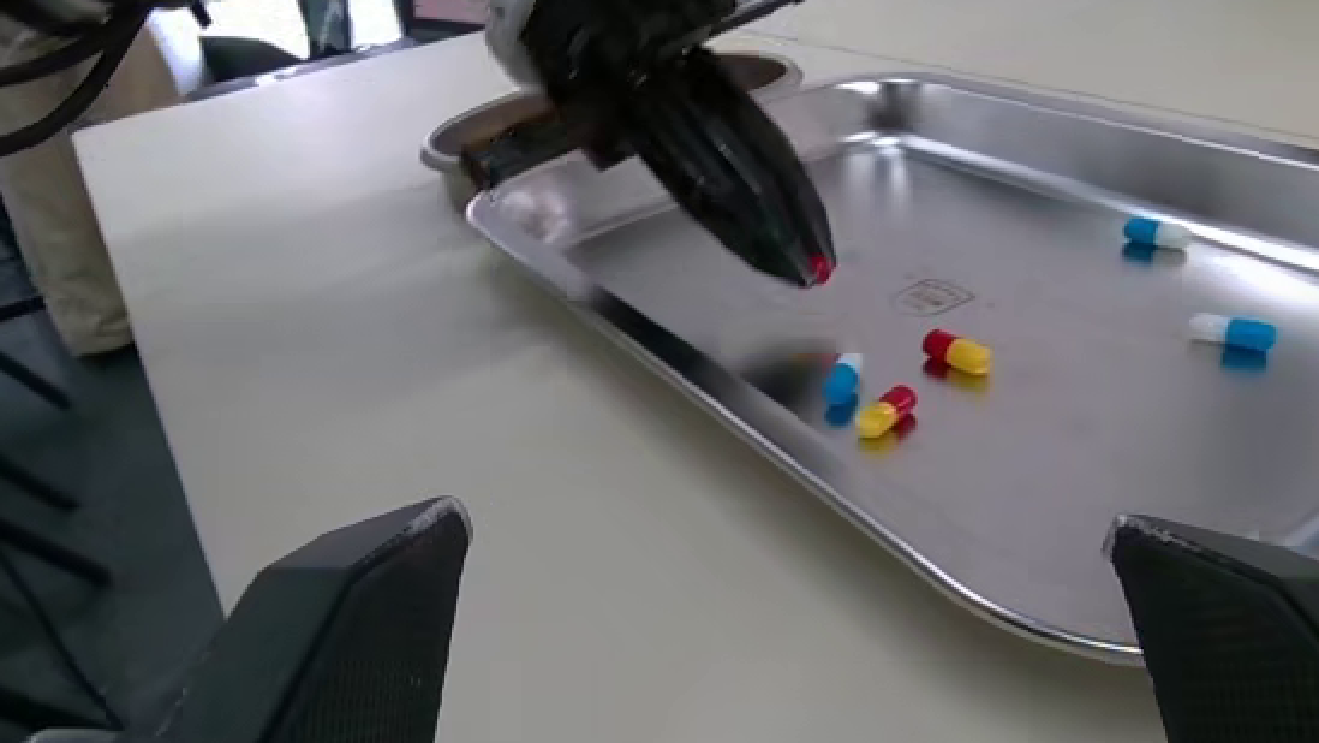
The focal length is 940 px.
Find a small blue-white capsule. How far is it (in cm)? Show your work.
Location: (1245, 335)
Edge pixels: (1190, 322), (1274, 339)
Size in pixels = sqrt((1274 - 1190)^2 + (339 - 322)^2) = 86 px
Physical size ≈ 2.0 cm
Depth = focal length * physical size / size in pixels = 940 * 2.0 / 86 = 21.9 cm
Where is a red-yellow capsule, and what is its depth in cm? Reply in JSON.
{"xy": [873, 421], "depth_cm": 22.3}
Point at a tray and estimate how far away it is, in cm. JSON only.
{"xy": [979, 203], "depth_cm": 33.3}
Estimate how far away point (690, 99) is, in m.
0.257
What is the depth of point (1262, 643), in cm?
7.5
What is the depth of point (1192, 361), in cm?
23.6
